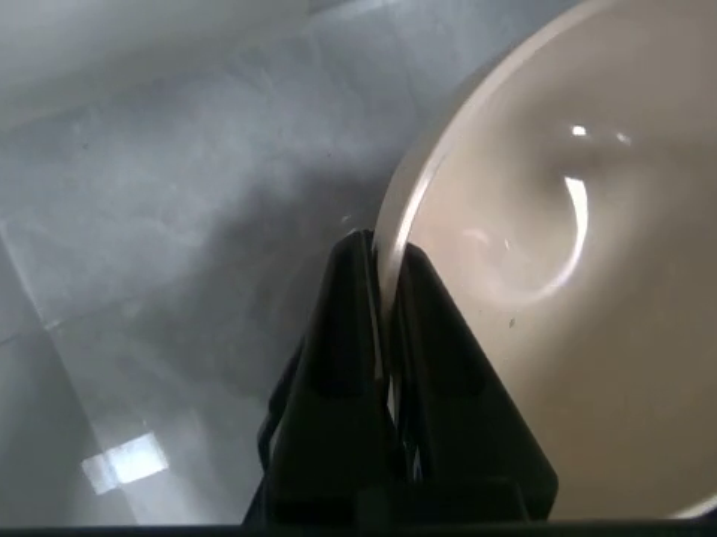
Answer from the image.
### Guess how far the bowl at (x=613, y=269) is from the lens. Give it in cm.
19.2

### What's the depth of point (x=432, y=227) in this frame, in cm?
16.1

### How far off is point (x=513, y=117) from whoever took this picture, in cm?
15.9

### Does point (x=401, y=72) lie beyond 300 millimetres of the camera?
yes

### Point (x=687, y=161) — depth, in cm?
17.3

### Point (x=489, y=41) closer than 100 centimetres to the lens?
yes

